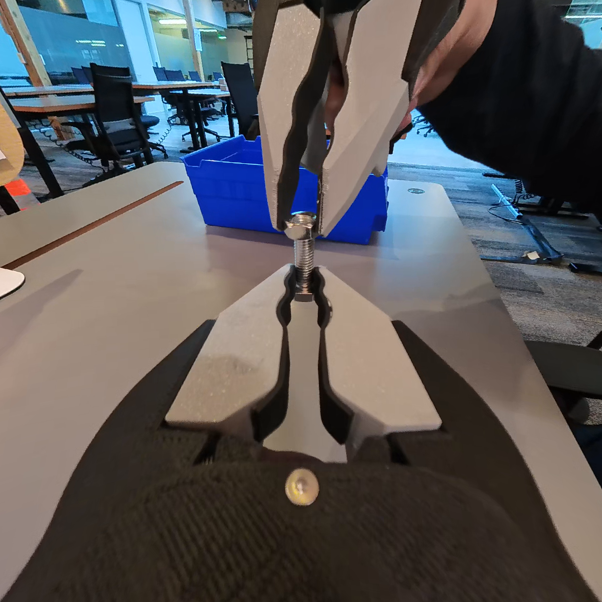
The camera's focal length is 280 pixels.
depth of the point at (593,24)
Answer in millimetres.
Answer:
approx. 3818 mm
Compared with the point at (205,314), is the point at (383,433) farther from the camera? Reply YES or NO.
Answer:
NO
How far into the scene is the point at (435,213), counting from the camera (millimetres)?
Answer:
approx. 504 mm
